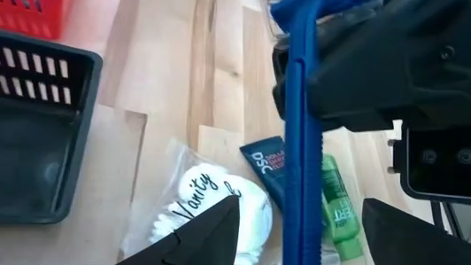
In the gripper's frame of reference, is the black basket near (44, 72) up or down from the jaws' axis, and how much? 4.5 cm up
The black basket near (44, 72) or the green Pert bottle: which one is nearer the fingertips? green Pert bottle
